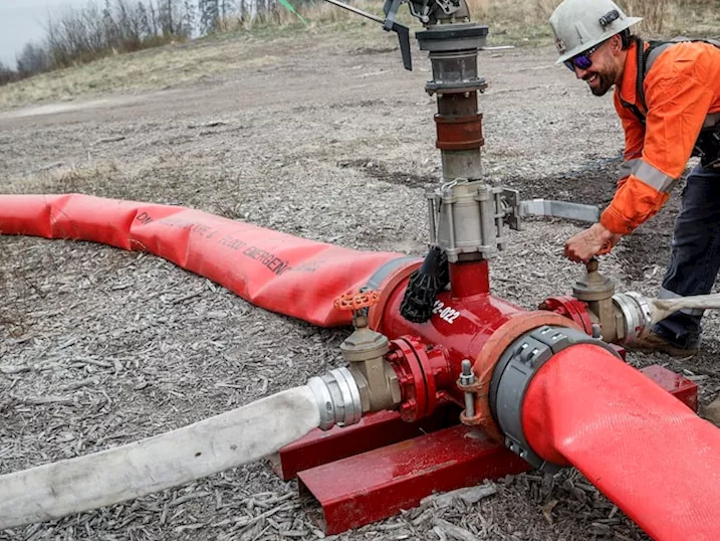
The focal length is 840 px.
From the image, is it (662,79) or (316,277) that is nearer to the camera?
(662,79)

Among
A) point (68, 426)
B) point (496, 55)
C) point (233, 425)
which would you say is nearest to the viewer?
point (233, 425)

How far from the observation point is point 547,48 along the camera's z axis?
14.1 meters

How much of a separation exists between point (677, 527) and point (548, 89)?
29.9 feet

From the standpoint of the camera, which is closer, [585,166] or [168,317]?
[168,317]

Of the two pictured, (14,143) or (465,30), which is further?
(14,143)

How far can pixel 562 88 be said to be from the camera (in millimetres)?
10485

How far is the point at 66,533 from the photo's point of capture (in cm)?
292

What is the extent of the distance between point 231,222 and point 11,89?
16.5 meters

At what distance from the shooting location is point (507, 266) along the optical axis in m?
4.95

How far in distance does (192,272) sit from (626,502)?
11.5ft

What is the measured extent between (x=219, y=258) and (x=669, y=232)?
2864mm

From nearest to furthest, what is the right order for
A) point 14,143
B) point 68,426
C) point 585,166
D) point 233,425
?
point 233,425 < point 68,426 < point 585,166 < point 14,143

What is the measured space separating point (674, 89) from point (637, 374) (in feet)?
3.38

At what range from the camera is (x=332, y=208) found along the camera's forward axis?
6372 mm

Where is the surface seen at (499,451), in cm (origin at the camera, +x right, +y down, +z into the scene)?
(48, 62, 289)

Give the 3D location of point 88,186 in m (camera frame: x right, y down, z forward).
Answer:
(-2.46, -0.77, 7.80)

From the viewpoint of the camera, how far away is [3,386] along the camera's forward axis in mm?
4058

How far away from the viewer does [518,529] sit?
2.67m

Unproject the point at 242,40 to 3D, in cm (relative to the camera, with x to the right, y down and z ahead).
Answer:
(-307, -603, 2204)

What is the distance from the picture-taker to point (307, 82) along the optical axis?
544 inches

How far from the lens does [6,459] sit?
11.4ft

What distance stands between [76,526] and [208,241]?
7.76 ft
